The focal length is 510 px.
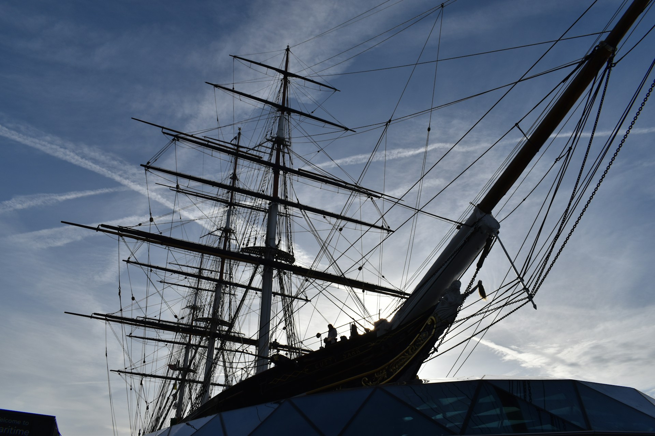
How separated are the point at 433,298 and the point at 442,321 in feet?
2.76

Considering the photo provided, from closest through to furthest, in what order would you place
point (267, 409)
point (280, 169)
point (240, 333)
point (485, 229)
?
point (267, 409), point (485, 229), point (280, 169), point (240, 333)

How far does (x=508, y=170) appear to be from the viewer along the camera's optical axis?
11055 mm

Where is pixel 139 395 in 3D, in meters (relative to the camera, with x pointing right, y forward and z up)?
(-14.24, 38.44, -13.46)

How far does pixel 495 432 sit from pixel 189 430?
5037 millimetres

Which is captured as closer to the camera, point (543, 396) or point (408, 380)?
point (543, 396)

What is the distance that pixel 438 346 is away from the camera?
39.4ft

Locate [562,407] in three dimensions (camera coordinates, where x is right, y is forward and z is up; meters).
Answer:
(3.06, 6.62, -2.48)

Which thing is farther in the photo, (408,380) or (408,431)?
(408,380)

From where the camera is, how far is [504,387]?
22.9ft

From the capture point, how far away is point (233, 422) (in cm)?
781

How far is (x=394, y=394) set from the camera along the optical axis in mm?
6922

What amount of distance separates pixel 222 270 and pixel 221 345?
56.4 feet

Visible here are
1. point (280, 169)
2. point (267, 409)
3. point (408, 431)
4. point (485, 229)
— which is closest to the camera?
point (408, 431)

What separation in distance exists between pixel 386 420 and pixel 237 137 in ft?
122

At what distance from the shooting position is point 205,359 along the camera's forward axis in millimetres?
35312

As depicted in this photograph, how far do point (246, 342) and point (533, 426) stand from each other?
25.8 meters

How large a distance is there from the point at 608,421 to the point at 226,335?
52.0ft

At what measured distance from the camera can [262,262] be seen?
22844 mm

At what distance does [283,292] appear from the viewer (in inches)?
916

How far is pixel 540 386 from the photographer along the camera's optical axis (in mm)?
7031

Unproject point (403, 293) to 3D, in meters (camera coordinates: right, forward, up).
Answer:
(3.61, 24.25, -3.63)

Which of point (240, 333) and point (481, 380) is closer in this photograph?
point (481, 380)
